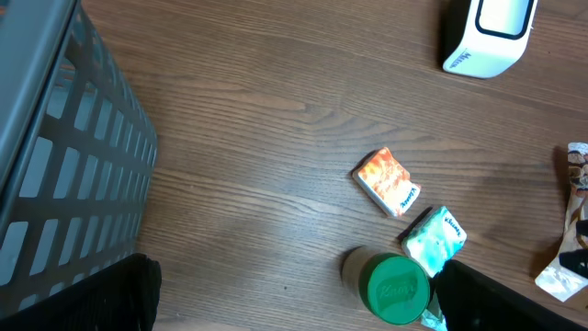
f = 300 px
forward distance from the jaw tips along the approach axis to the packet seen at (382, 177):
25.2 cm
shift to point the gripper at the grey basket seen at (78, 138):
Left 11.3 cm, up 1.7 cm
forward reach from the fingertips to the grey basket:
7.5 cm
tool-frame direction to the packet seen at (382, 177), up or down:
Down
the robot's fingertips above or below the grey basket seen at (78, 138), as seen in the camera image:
Below
